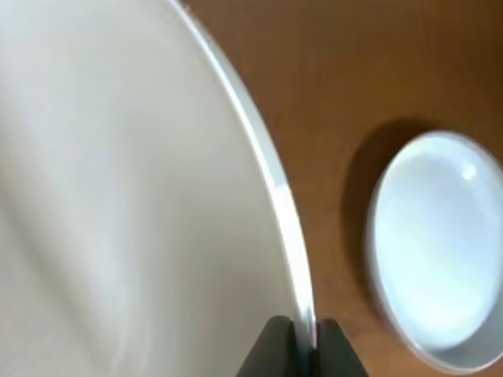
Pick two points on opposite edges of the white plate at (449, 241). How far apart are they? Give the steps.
Actual span ≈ 18.5 cm
Edge pixels: (414, 139), (484, 366)
Span in the image = √((484 − 414)² + (366 − 139)²) = 238 px
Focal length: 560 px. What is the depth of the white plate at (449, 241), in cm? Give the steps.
Depth = focal length × actual span / span in the image = 560 × 18.5 / 238 = 43.5 cm
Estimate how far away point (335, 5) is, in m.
0.462
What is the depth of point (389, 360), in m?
0.398
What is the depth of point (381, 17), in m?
0.493
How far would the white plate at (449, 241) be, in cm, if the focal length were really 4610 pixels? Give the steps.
Depth = focal length × actual span / span in the image = 4610 × 18.5 / 238 = 358.3 cm
